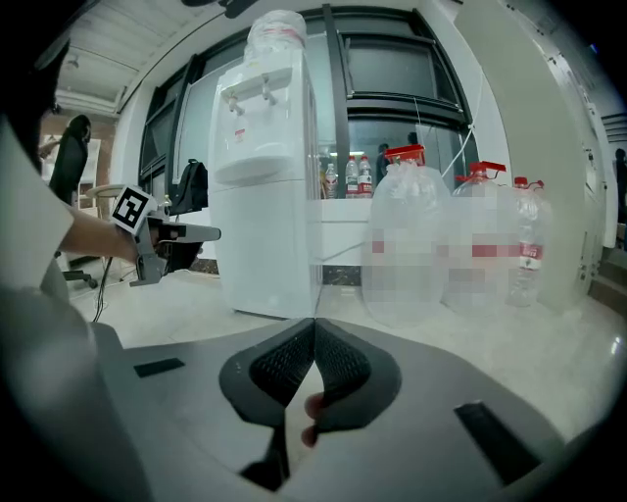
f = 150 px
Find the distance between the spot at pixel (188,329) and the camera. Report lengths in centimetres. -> 34.9 centimetres.
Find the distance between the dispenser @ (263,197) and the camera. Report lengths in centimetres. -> 34.5 centimetres.
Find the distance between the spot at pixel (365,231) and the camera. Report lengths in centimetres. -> 59.5 centimetres.
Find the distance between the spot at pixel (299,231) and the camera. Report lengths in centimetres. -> 34.9 centimetres.
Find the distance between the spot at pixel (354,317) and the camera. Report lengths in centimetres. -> 43.4 centimetres.
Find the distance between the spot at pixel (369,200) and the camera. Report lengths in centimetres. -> 57.1 centimetres.
